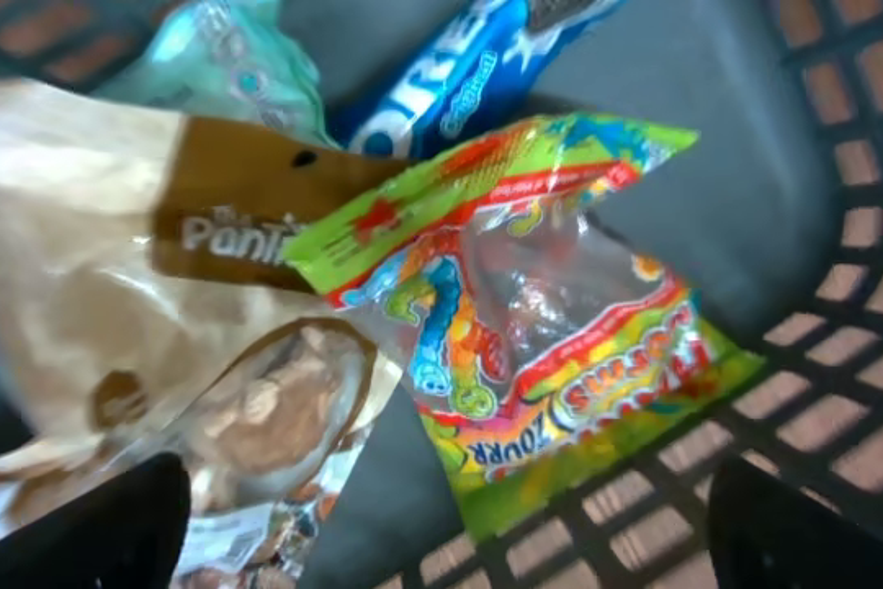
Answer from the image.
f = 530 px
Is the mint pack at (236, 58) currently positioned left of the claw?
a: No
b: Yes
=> b
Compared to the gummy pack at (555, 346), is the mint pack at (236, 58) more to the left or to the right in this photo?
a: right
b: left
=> b
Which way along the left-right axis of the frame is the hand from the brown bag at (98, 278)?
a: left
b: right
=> b
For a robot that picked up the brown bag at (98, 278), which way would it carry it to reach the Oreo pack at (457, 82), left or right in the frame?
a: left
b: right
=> b
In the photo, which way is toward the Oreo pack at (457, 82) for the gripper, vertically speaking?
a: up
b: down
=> a
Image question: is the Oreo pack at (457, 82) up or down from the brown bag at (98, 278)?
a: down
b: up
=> b
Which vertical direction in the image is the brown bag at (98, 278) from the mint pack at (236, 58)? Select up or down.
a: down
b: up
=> a
